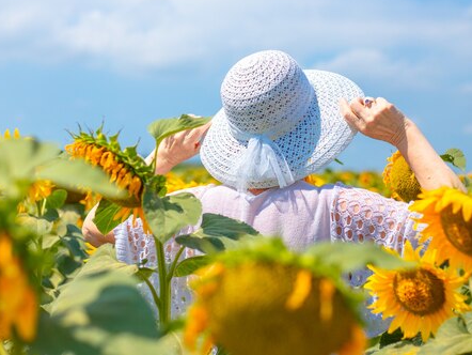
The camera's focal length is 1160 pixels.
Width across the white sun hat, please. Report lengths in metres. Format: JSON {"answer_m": 0.35}
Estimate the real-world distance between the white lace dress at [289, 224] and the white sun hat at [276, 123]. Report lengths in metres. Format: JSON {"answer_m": 0.22}
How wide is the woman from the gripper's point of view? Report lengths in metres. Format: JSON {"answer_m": 0.73}
